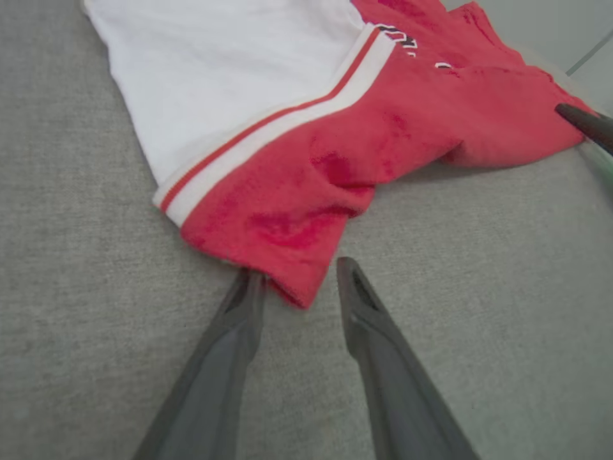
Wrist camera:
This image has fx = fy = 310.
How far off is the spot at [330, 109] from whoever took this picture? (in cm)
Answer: 15.0
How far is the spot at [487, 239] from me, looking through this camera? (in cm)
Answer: 17.4
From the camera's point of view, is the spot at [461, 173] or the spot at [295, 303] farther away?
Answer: spot at [461, 173]
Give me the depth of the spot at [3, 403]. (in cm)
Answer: 7.0
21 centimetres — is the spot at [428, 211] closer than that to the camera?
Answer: yep
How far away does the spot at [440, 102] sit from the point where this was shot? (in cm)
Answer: 19.4
